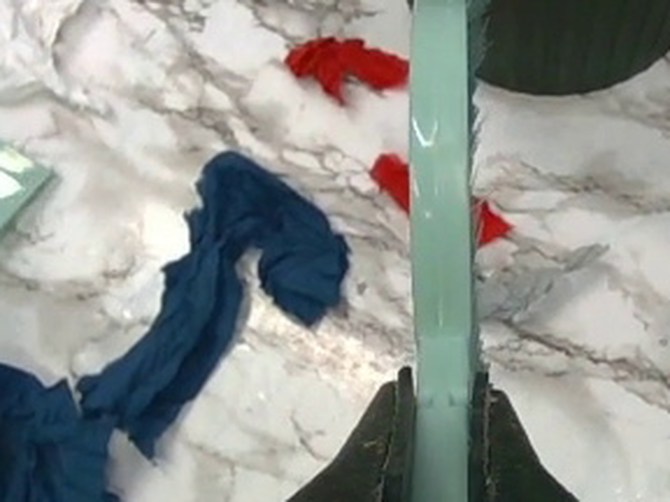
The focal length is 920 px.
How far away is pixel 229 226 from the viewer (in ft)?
1.663

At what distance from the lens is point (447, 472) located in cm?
10.3

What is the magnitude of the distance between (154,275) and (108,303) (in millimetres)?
29

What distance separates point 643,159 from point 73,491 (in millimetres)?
351

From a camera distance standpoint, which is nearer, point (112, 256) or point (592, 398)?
point (592, 398)

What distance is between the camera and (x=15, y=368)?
499 mm

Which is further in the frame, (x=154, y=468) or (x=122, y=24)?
(x=122, y=24)

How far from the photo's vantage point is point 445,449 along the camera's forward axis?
4.34 inches

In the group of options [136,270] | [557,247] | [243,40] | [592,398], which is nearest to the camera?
[592,398]

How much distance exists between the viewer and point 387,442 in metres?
0.113

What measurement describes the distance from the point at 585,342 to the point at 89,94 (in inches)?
12.88

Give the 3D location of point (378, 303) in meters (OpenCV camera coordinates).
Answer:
(0.024, 0.029, 0.499)

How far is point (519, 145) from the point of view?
0.515m

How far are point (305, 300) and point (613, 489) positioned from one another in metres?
0.188

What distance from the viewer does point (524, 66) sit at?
0.491 m

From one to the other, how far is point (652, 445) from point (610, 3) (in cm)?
22.1

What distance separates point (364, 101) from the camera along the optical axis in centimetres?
54.2

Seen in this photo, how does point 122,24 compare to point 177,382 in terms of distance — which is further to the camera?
point 122,24

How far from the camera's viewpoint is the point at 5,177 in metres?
0.567

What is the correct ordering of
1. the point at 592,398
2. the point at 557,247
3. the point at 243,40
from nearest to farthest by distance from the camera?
the point at 592,398
the point at 557,247
the point at 243,40

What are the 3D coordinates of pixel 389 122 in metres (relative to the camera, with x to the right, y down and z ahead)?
(0.033, -0.074, 0.535)

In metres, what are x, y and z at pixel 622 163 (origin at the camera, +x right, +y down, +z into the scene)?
(0.162, -0.050, 0.500)
